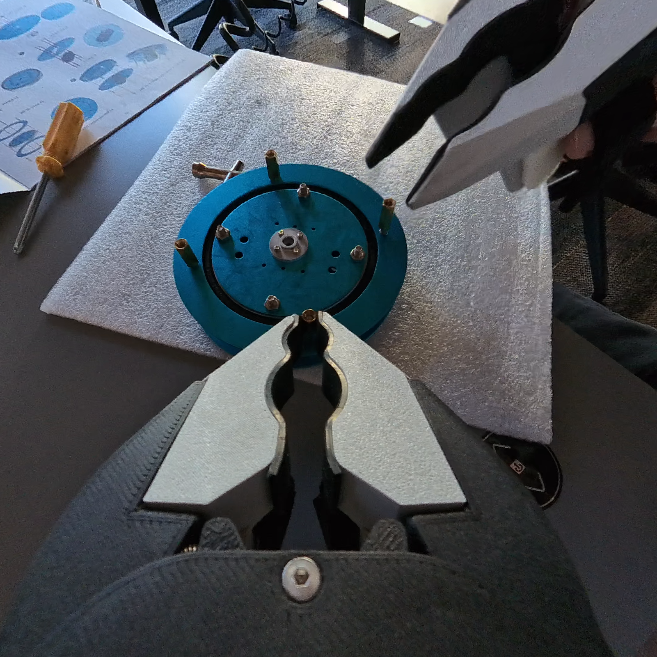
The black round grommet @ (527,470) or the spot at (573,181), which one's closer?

The nearer one is the black round grommet @ (527,470).

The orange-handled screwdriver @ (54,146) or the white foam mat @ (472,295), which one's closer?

The nearer one is the white foam mat.

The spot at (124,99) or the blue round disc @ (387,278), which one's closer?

The nearer one is the blue round disc @ (387,278).

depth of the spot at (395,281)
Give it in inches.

6.6 in, roughly.

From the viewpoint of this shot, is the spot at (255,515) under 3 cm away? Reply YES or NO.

NO

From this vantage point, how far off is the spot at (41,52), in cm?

Somewhere near 33.5 cm.

